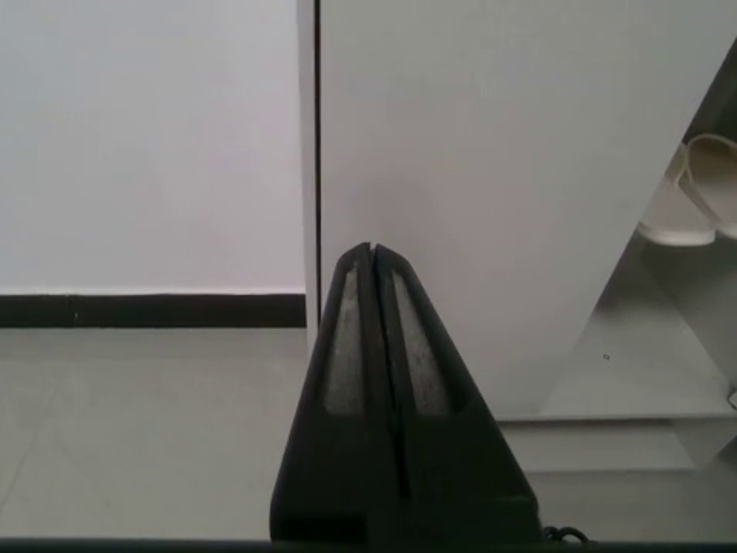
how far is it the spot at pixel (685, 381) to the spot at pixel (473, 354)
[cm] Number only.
31.9
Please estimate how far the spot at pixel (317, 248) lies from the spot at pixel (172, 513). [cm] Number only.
43.9
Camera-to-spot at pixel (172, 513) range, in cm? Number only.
60.3
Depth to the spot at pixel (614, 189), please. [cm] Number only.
37.7
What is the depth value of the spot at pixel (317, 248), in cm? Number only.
37.8
